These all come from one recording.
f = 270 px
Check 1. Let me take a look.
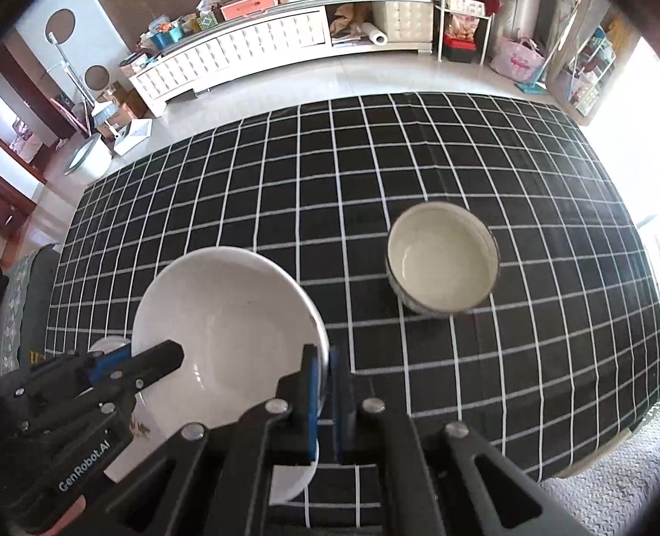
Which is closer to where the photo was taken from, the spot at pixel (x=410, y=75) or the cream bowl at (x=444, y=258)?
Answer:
The cream bowl at (x=444, y=258).
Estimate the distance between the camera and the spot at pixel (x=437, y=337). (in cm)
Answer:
23 centimeters.
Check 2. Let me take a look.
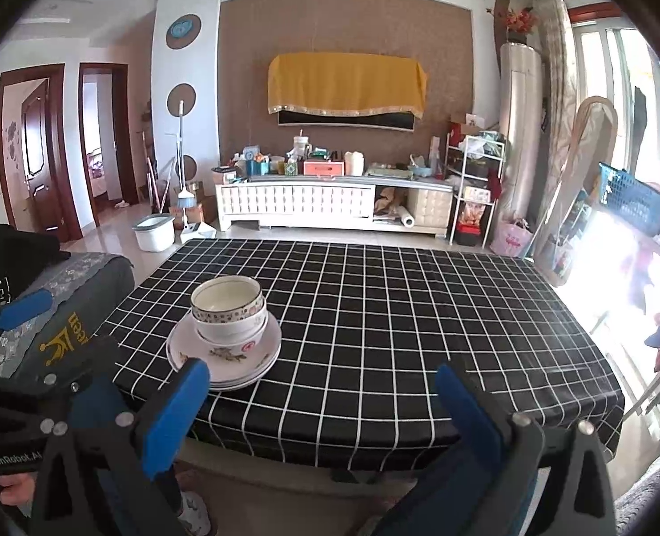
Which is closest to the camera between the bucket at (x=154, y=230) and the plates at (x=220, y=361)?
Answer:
The plates.
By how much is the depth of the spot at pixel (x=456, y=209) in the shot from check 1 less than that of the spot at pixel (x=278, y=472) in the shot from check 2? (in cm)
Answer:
27 centimeters.
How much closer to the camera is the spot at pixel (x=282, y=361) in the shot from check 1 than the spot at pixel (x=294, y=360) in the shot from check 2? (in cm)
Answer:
26 centimeters.
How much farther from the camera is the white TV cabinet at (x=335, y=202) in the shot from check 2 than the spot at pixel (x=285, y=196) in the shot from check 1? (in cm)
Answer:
149 centimeters.
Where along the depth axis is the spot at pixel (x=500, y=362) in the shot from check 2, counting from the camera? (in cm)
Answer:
38 centimeters.
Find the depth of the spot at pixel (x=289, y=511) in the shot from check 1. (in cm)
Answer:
18 centimeters.
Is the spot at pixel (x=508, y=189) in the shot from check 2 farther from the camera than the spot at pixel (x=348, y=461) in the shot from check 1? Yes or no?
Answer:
Yes.
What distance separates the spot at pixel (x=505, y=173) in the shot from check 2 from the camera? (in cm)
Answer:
161 centimeters.
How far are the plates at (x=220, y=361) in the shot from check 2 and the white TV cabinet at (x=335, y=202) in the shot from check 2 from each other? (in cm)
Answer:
158 centimeters.
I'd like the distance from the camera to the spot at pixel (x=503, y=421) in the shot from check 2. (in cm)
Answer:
6 centimeters.
